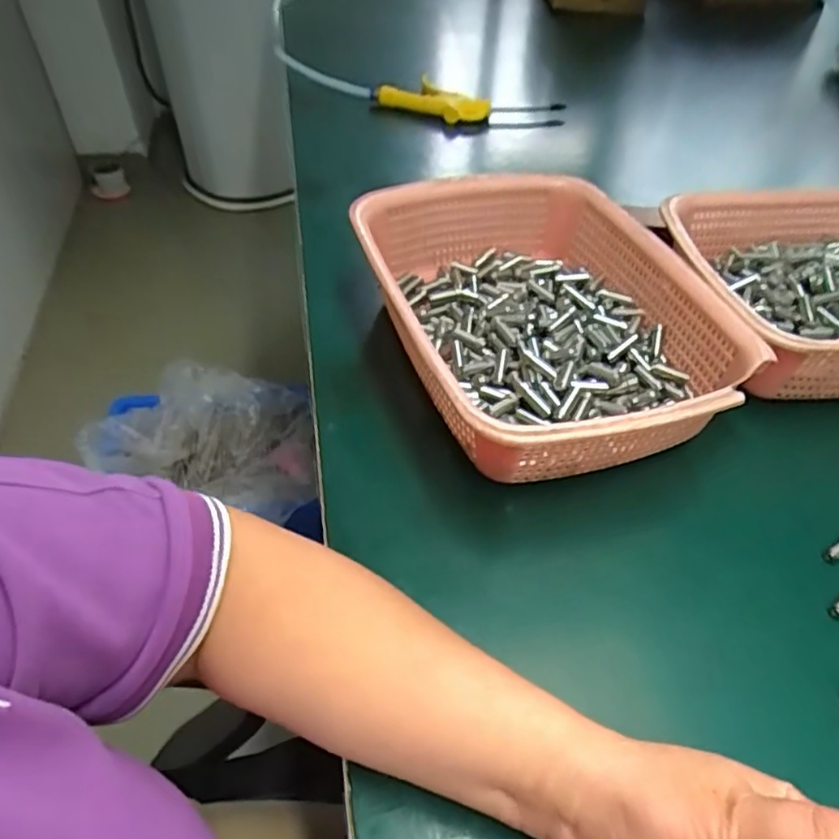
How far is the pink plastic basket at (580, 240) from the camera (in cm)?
47.0
